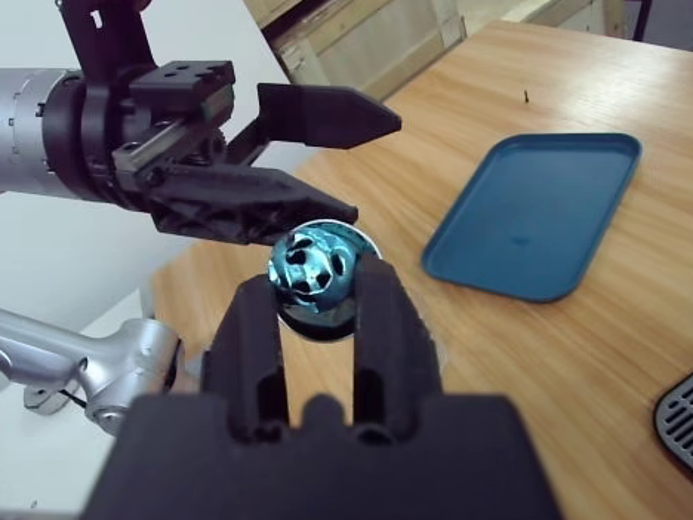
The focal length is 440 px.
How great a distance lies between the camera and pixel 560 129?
0.587 metres

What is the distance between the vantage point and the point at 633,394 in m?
0.348

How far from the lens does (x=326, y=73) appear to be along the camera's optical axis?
1009 millimetres

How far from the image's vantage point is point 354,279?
0.101 m

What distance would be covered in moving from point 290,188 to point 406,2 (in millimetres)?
1028

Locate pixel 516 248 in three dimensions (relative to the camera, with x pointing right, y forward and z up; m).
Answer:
(0.182, 0.490, 0.012)

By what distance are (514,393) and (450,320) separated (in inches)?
3.98

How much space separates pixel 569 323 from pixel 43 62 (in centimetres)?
75.8

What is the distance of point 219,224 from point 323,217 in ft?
0.147

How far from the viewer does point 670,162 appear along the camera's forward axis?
18.94 inches

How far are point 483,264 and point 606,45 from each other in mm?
412

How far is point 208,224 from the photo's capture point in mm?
173

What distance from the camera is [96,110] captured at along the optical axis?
0.613ft

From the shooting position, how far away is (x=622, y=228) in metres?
0.451

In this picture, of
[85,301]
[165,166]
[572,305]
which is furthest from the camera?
[85,301]

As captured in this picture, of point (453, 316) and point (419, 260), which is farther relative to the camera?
point (419, 260)

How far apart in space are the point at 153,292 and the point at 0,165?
0.591m

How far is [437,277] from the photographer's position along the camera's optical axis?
1.658 ft

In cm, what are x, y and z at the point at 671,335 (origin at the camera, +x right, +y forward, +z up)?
(26.2, 36.6, -6.1)

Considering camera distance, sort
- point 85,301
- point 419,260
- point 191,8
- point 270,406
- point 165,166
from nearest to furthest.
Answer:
point 270,406
point 165,166
point 419,260
point 191,8
point 85,301

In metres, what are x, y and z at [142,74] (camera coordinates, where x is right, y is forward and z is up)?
(-0.092, 0.200, 0.084)

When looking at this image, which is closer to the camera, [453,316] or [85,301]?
[453,316]

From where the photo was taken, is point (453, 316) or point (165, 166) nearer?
point (165, 166)
